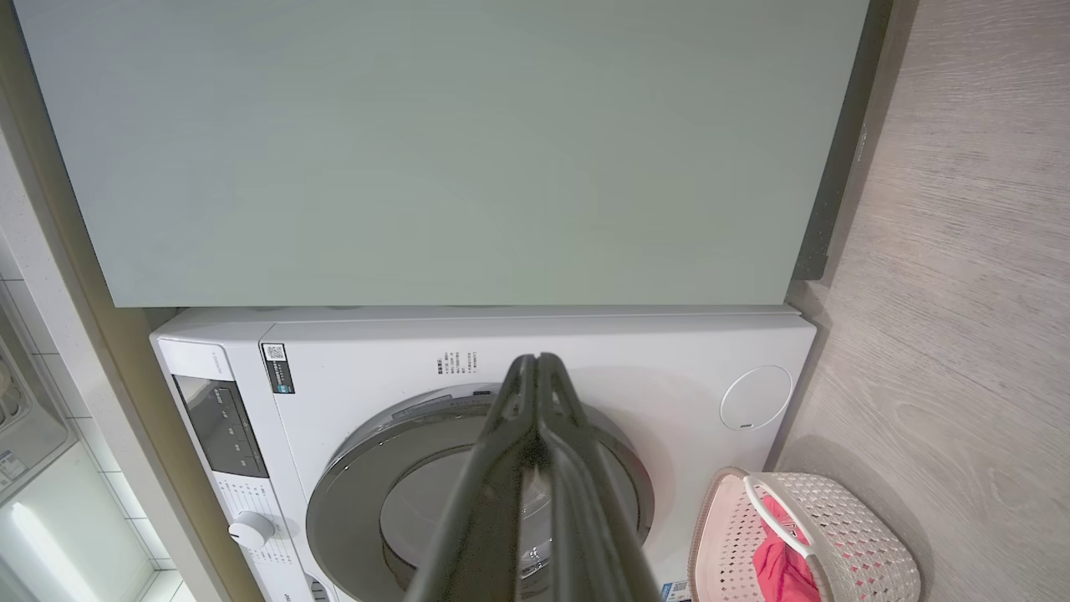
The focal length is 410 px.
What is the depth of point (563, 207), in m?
0.464
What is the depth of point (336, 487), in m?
0.518
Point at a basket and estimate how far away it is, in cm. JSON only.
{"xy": [856, 554], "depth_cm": 43.9}
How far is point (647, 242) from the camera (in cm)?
49.5
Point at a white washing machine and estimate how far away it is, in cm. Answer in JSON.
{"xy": [332, 398], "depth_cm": 51.2}
